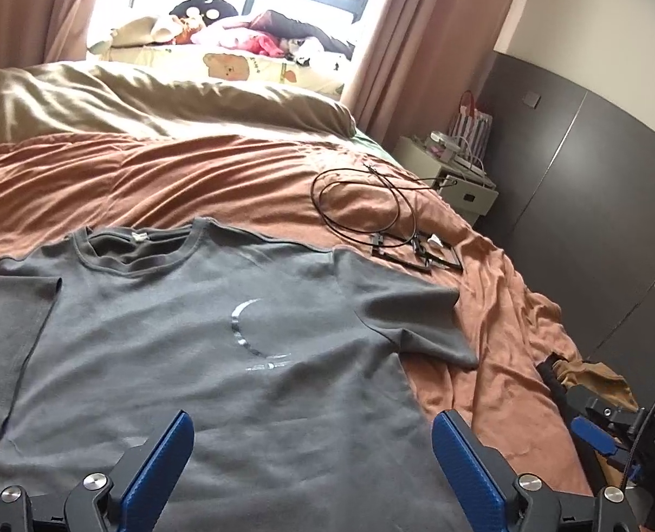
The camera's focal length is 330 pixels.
How far is the spot at (x=257, y=303) from me, looking through this camera? In mm, please.
=> It's 372 millimeters away.
what depth is the spot at (x=63, y=487) at
In mm, please.
=> I'd say 146 millimeters.
How much is the distance from the spot at (x=63, y=487) to the spot at (x=572, y=367)? In mm, please.
=> Looks like 659 millimeters.
The spot at (x=572, y=367) — depth? In mm, please.
=> Approximately 420 millimeters.
How far off is the spot at (x=338, y=253) from the spot at (x=123, y=107)? In mm, please.
=> Best guess: 680 millimeters.
